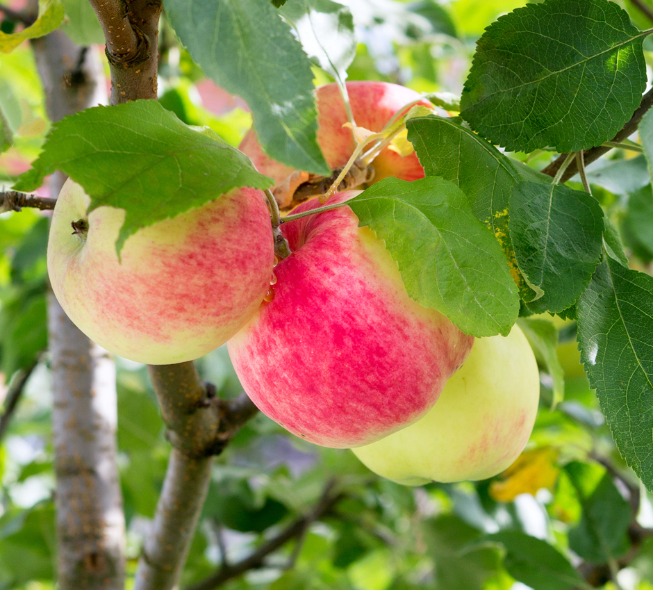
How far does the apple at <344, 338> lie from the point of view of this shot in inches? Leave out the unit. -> 12.1
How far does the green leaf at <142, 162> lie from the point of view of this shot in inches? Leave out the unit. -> 11.0
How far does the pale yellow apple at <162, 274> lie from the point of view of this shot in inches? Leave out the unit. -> 11.3
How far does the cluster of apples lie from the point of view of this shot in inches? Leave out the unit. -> 12.2
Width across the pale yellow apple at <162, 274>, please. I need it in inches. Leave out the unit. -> 2.7
